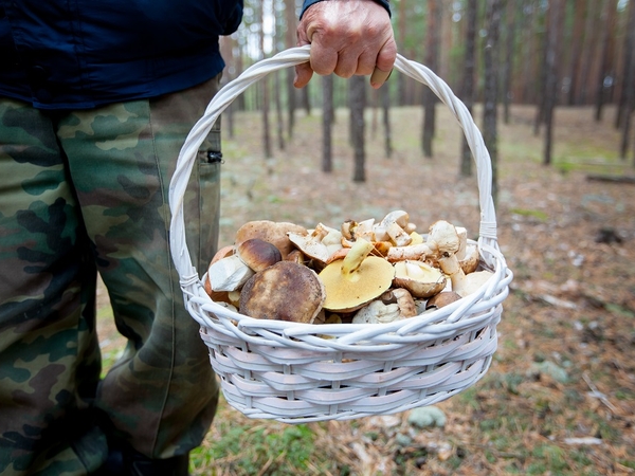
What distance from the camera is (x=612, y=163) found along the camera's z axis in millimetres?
11027

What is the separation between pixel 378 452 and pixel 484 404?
2.24ft

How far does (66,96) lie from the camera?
3.96 feet

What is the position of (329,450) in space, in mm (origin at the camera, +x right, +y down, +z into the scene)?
(52, 902, 1897)

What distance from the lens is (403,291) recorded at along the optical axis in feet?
3.43

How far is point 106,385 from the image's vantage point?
1473 millimetres

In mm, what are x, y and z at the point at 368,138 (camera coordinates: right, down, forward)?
(1652, -3212, 14289)

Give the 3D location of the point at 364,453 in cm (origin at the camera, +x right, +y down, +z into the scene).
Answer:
(20, 92, 191)

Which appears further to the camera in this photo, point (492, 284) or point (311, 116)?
point (311, 116)

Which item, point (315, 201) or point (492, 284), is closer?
point (492, 284)

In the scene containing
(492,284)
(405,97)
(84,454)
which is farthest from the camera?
(405,97)

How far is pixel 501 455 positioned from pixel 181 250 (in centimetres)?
170

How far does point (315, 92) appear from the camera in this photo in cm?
4996

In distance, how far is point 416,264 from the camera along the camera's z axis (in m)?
1.12

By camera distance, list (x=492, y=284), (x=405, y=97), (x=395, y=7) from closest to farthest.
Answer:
(x=492, y=284) → (x=395, y=7) → (x=405, y=97)

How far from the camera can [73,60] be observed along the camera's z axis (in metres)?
1.17

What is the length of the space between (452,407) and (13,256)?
6.50 feet

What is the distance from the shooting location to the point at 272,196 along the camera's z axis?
20.7ft

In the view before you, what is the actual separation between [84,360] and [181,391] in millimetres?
364

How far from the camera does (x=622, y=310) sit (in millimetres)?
3233

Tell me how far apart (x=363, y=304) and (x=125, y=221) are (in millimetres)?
764

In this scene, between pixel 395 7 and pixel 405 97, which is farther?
pixel 405 97

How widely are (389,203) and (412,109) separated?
1526cm
